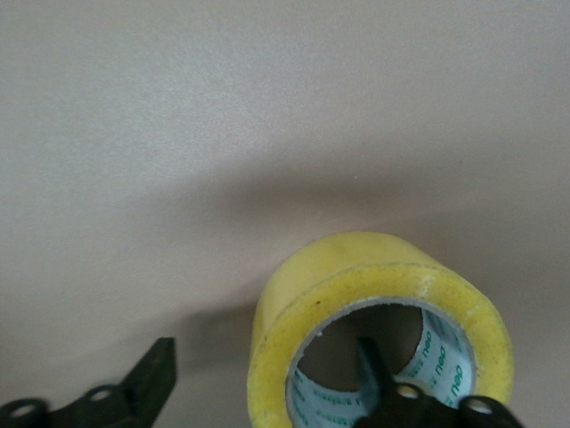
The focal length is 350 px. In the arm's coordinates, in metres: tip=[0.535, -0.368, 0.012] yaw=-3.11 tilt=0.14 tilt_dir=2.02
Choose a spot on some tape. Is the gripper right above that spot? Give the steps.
Tape: at (347, 275)
Going straight down, the gripper lands at: (266, 348)
Error right in the picture ≈ 0.031 m
Error up in the picture ≈ 0.048 m
Picture right, in the arm's axes = (cos(yaw), sin(yaw)) = (cos(-3.11), sin(-3.11)) = (-1.000, -0.032)
Picture up, in the arm's axes = (-sin(yaw), cos(yaw)) = (0.032, -1.000)
Move = error right × picture right + error up × picture up = 0.031 × (-1.000, -0.032) + 0.048 × (0.032, -1.000) = (-0.029, -0.049) m
Goal = tip + move = (0.535, -0.368) + (-0.029, -0.049) = (0.506, -0.417) m
Distance to move = √((-0.029)² + (-0.049)²) = 0.057 m
Lined up (within 0.02 m)? 0.057 ≥ 0.02, so no
